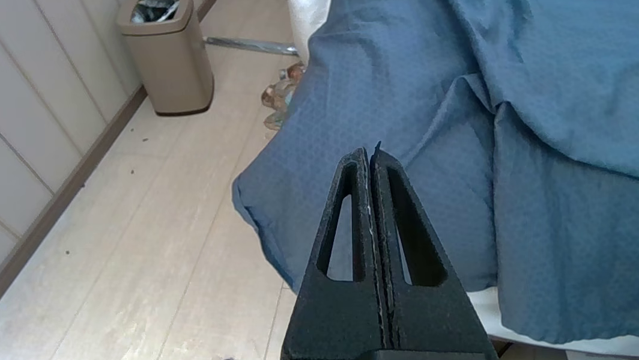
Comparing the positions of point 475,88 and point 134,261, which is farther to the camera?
point 134,261

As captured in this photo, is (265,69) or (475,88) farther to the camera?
(265,69)

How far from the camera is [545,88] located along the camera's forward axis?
0.936 feet

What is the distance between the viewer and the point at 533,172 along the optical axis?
0.918 ft

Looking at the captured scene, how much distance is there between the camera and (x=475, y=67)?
0.305 meters

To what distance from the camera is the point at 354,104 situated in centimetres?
29.6

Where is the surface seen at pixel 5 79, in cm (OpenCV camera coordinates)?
(-69.7, -22.3, 88.3)

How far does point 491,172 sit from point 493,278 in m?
0.086

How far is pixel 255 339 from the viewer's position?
876 mm

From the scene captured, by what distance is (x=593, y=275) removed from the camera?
287 millimetres

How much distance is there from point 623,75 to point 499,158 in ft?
0.432

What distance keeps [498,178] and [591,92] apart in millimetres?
100

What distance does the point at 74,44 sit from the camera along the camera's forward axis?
1.036m

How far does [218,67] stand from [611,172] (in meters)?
1.309

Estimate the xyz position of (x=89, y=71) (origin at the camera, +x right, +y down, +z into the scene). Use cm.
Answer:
(-64.3, -30.3, 110.8)

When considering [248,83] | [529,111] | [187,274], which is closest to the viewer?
[529,111]

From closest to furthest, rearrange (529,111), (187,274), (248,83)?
(529,111) → (187,274) → (248,83)

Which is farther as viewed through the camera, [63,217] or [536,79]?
[63,217]

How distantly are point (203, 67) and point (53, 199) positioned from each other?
1.805 feet

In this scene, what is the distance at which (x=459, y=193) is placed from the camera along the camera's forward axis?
0.924ft

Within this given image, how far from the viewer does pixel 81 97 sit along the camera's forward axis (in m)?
1.100

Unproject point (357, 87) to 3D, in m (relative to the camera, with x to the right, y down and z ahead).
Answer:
(0.030, -0.073, 0.307)

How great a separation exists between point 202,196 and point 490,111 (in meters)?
0.939
